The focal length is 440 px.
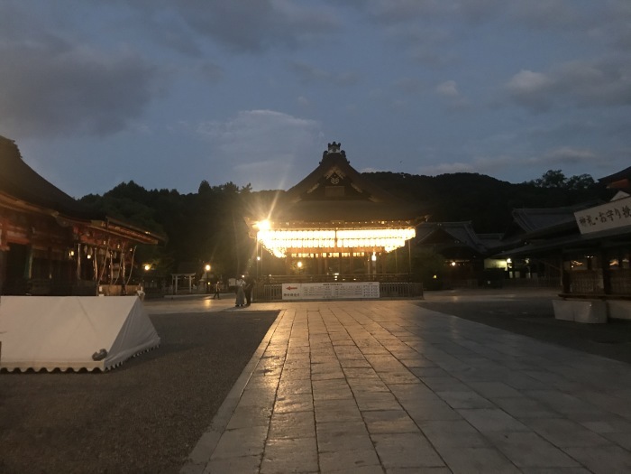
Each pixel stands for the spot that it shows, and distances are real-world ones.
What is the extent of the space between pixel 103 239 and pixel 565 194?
5612 cm

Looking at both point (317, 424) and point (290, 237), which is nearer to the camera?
point (317, 424)

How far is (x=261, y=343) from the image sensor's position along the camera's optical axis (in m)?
9.38

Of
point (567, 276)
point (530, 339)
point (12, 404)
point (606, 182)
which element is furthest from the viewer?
point (567, 276)

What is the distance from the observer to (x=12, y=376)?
6.35m

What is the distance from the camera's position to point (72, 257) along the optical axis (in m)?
17.8

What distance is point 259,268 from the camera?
2612 centimetres

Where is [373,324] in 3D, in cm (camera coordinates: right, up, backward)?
(161, -242, -1213)

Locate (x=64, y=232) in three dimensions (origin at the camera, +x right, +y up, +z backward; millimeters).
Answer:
(-9807, 176, -17125)

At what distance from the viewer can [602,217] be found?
1094 cm

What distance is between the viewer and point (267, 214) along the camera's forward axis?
24234 millimetres

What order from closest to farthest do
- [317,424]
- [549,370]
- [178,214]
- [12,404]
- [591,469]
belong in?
1. [591,469]
2. [317,424]
3. [12,404]
4. [549,370]
5. [178,214]

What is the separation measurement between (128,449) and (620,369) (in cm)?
645

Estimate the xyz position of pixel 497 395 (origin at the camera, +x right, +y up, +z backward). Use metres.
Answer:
(2.06, -1.80, -4.98)

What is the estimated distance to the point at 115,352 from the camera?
682 centimetres

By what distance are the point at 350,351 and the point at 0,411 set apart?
5233mm

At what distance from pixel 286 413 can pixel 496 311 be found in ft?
43.5

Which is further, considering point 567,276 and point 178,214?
point 178,214

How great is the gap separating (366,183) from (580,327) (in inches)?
641

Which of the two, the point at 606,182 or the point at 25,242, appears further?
the point at 25,242

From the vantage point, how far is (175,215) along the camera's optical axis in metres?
58.0

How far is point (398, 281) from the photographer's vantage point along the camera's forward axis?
24.4 m

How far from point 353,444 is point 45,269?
16.5 metres
